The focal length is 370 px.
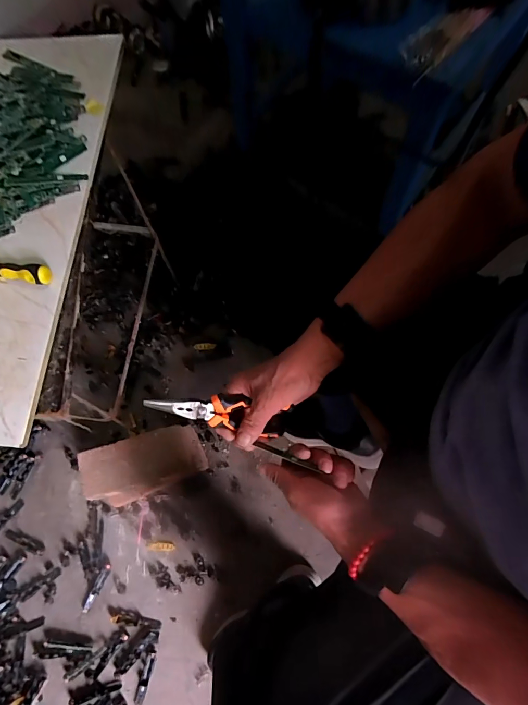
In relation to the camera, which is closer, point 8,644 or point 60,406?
point 60,406

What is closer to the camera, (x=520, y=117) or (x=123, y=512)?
(x=123, y=512)

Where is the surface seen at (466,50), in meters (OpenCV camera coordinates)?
(0.247, -0.354, 0.562)

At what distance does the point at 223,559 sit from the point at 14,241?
2.065 feet

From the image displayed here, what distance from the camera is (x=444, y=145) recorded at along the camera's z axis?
0.809 meters

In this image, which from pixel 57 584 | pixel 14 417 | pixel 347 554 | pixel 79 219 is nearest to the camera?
pixel 347 554

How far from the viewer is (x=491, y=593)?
0.874 ft

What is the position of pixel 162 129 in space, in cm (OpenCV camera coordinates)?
(-26.3, -52.8, 107.3)

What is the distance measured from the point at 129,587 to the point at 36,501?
0.931ft

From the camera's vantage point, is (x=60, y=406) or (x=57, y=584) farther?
(x=57, y=584)

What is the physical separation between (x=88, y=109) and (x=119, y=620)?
0.841m

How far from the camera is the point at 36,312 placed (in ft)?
1.455

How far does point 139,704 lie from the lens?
568mm

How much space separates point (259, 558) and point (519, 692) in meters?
0.537

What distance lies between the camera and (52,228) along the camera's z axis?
0.492 meters

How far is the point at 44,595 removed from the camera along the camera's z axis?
2.158 ft

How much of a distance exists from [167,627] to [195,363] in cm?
55.7

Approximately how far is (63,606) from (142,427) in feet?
1.297

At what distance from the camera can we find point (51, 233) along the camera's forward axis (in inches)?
19.31

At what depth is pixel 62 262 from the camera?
47.2 centimetres

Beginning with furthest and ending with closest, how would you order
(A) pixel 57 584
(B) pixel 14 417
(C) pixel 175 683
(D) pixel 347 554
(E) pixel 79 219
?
(A) pixel 57 584 > (C) pixel 175 683 > (E) pixel 79 219 > (B) pixel 14 417 > (D) pixel 347 554

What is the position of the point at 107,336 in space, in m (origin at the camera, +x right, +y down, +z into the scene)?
(-0.383, -0.018, 0.916)

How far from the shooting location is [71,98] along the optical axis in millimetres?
566
